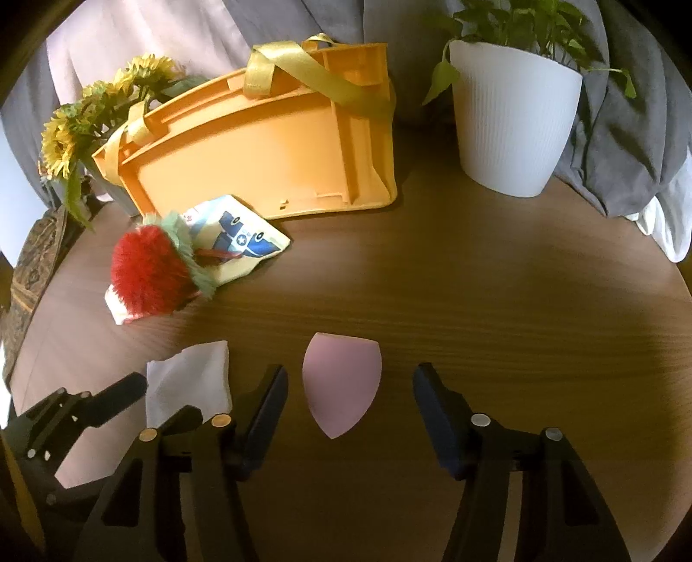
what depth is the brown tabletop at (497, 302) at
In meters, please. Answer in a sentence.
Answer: Measured from the camera, the brown tabletop at (497, 302) is 0.16 meters away.
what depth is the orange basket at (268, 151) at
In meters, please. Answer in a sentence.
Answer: Measured from the camera, the orange basket at (268, 151) is 0.18 meters away.
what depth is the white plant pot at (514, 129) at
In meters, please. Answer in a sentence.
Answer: Measured from the camera, the white plant pot at (514, 129) is 0.16 meters away.
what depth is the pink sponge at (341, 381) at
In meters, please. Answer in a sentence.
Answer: Measured from the camera, the pink sponge at (341, 381) is 0.11 meters away.
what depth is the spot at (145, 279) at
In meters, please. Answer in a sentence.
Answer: Measured from the camera, the spot at (145, 279) is 0.15 meters away.
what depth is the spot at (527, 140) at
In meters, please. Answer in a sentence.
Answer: Measured from the camera, the spot at (527, 140) is 0.17 meters away.
